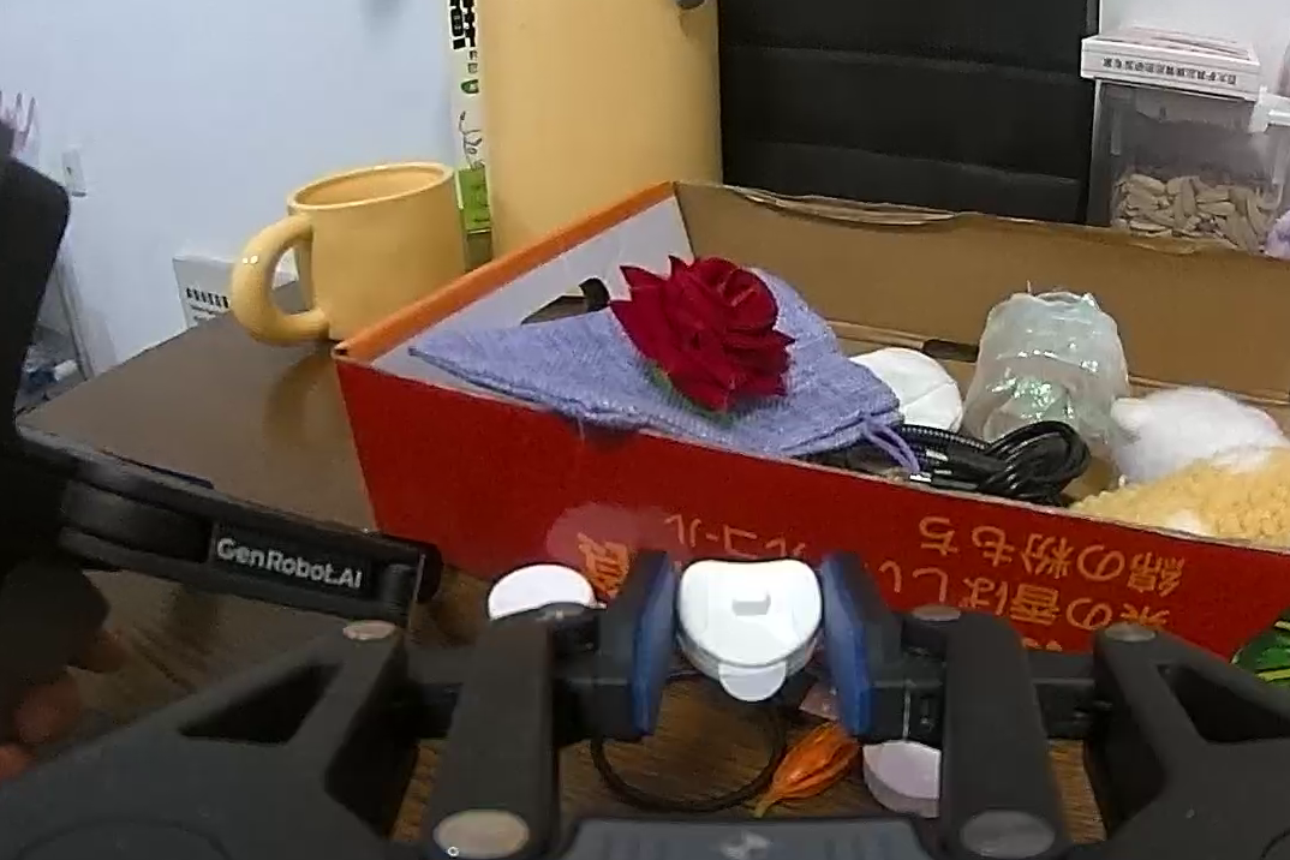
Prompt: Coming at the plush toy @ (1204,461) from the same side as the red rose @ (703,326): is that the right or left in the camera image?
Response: left

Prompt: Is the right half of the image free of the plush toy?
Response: no

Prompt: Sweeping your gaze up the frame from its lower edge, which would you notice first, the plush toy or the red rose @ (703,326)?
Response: the plush toy

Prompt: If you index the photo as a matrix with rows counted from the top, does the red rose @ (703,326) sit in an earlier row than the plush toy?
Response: yes

